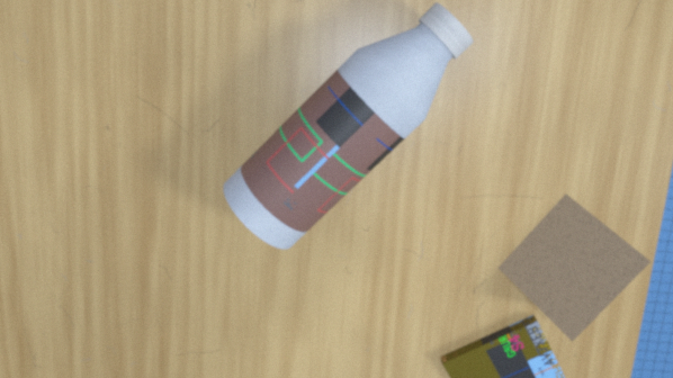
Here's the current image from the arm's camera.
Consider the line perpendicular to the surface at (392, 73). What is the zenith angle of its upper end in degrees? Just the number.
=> 28
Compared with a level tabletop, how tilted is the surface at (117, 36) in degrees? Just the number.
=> 0
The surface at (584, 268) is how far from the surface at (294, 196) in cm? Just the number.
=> 18.0
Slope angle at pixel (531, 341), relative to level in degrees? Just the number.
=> 9
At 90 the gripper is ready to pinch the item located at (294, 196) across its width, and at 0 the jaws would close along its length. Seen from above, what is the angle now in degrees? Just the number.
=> 45
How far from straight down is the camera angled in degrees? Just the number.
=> 16
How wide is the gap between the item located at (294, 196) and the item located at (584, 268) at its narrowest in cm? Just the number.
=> 10.8
